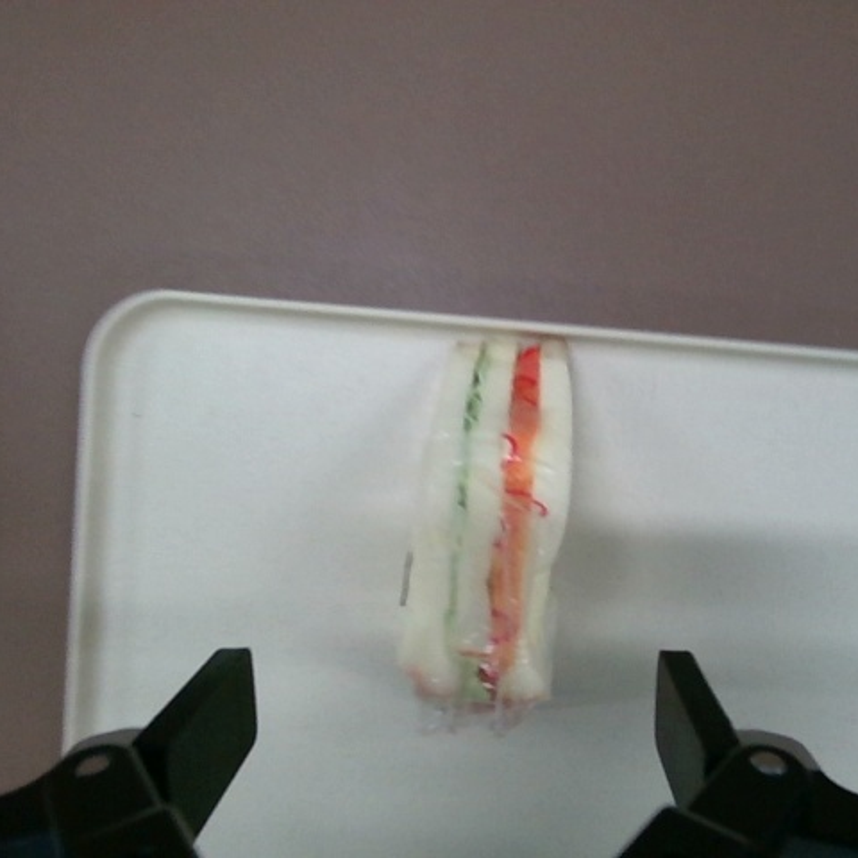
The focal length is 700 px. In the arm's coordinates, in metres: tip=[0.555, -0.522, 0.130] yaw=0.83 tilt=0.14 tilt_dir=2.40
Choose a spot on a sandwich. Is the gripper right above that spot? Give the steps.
Sandwich: pixel (488, 538)
Spot straight below the gripper: (475, 590)
Error right in the picture ≈ 0.004 m
Error up in the picture ≈ 0.018 m
Picture right, in the arm's axes = (cos(yaw), sin(yaw)) = (cos(0.83), sin(0.83)) = (0.675, 0.738)
Picture up, in the arm's axes = (-sin(yaw), cos(yaw)) = (-0.738, 0.675)
Move = error right · picture right + error up · picture up = 0.004 · (0.675, 0.738) + 0.018 · (-0.738, 0.675) = (-0.011, 0.015) m
New position = tip + move = (0.555, -0.522) + (-0.011, 0.015) = (0.544, -0.507) m
Distance to move = √((-0.011)² + 0.015²) = 0.019 m
Lined up (within 0.02 m)? 0.019 < 0.02, so yes
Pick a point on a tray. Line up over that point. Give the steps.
Tray: pixel (794, 538)
Spot straight below the gripper: (475, 590)
Error right in the picture ≈ 0.133 m
Error up in the picture ≈ 0.006 m
Picture right, in the arm's axes = (cos(yaw), sin(yaw)) = (cos(0.83), sin(0.83)) = (0.675, 0.738)
Picture up, in the arm's axes = (-sin(yaw), cos(yaw)) = (-0.738, 0.675)
Move = error right · picture right + error up · picture up = 0.133 · (0.675, 0.738) + 0.006 · (-0.738, 0.675) = (0.085, 0.102) m
New position = tip + move = (0.555, -0.522) + (0.085, 0.102) = (0.640, -0.420) m
Distance to move = √(0.085² + 0.102²) = 0.133 m
Already lined up (within 0.02 m)? 0.133 ≥ 0.02, so no
